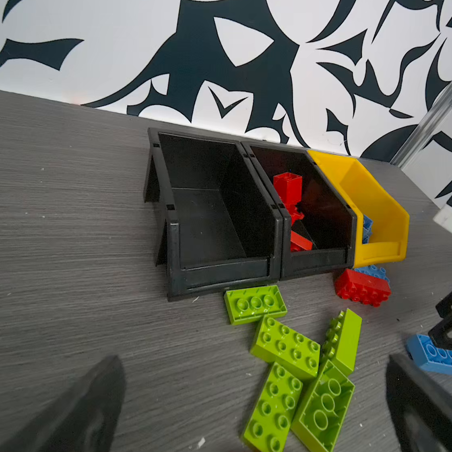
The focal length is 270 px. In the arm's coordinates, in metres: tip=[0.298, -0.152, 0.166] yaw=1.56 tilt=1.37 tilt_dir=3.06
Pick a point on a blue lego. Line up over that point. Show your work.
Blue lego: pixel (436, 360)
Where the gripper would land: below the image
Error right in the image ≈ 0.288 m
Error up in the image ≈ 0.106 m
Image right, in the arm's axes = (cos(yaw), sin(yaw)) = (cos(1.56), sin(1.56)) = (0.011, 1.000)
Image up, in the arm's axes = (-sin(yaw), cos(yaw)) = (-1.000, 0.011)
Move = error right * image right + error up * image up = 0.288 * (0.011, 1.000) + 0.106 * (-1.000, 0.011) = (-0.103, 0.289) m
New position = tip + move = (0.298, -0.152) + (-0.103, 0.289) = (0.195, 0.137) m
Length of the move = sqrt((-0.103)^2 + 0.289^2) = 0.307 m
Already lined up (within 0.02 m)? 0.307 >= 0.02, so no
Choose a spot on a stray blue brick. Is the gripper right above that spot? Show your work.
Stray blue brick: pixel (374, 271)
Where the gripper would land: below the image
Error right in the image ≈ 0.239 m
Error up in the image ≈ 0.212 m
Image right, in the arm's axes = (cos(yaw), sin(yaw)) = (cos(1.56), sin(1.56)) = (0.011, 1.000)
Image up, in the arm's axes = (-sin(yaw), cos(yaw)) = (-1.000, 0.011)
Move = error right * image right + error up * image up = 0.239 * (0.011, 1.000) + 0.212 * (-1.000, 0.011) = (-0.209, 0.241) m
New position = tip + move = (0.298, -0.152) + (-0.209, 0.241) = (0.089, 0.089) m
Length of the move = sqrt((-0.209)^2 + 0.241^2) = 0.319 m
Lined up (within 0.02 m)? 0.319 >= 0.02, so no
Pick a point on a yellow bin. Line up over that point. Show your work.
Yellow bin: pixel (356, 184)
Where the gripper would land: below the image
Error right in the image ≈ 0.237 m
Error up in the image ≈ 0.369 m
Image right, in the arm's axes = (cos(yaw), sin(yaw)) = (cos(1.56), sin(1.56)) = (0.011, 1.000)
Image up, in the arm's axes = (-sin(yaw), cos(yaw)) = (-1.000, 0.011)
Move = error right * image right + error up * image up = 0.237 * (0.011, 1.000) + 0.369 * (-1.000, 0.011) = (-0.366, 0.241) m
New position = tip + move = (0.298, -0.152) + (-0.366, 0.241) = (-0.068, 0.089) m
Length of the move = sqrt((-0.366)^2 + 0.241^2) = 0.438 m
Already lined up (within 0.02 m)? 0.438 >= 0.02, so no
